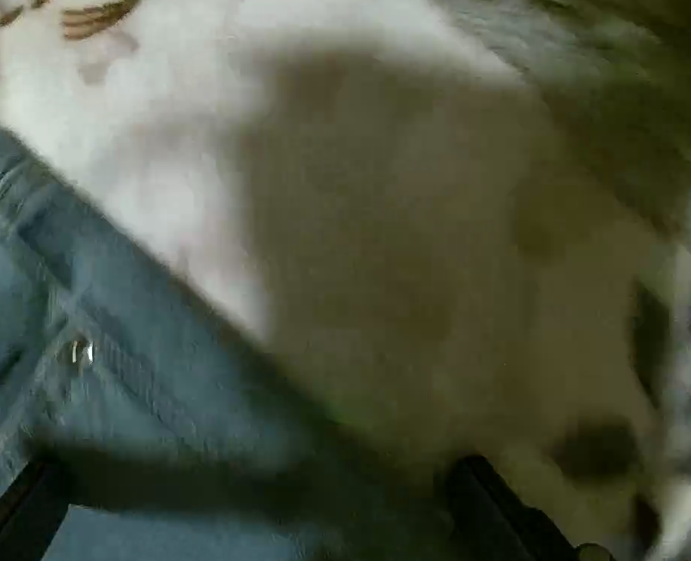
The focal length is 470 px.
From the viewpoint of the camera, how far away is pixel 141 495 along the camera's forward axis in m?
0.09

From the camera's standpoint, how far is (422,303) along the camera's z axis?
3.64 inches

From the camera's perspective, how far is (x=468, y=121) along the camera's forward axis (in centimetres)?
9.0

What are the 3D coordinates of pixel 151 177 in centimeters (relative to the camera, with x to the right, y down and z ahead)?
(-4.1, -2.3, 9.3)

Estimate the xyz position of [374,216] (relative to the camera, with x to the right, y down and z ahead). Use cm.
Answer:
(0.6, -1.3, 9.2)

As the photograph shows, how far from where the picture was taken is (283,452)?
0.09 meters

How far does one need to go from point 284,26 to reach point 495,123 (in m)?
0.05

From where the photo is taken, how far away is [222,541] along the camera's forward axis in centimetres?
9.0

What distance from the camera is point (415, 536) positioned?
0.305 ft

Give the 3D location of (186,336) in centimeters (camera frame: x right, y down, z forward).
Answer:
(-3.3, 1.2, 9.2)

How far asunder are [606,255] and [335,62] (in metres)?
0.07

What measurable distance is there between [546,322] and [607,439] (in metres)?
0.03

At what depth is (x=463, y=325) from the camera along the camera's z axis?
92mm

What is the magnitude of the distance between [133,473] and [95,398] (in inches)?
0.77

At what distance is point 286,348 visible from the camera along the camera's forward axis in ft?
0.31

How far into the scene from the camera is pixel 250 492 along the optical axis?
9.1cm

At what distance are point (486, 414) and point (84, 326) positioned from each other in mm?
90

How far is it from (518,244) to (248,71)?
6.6cm
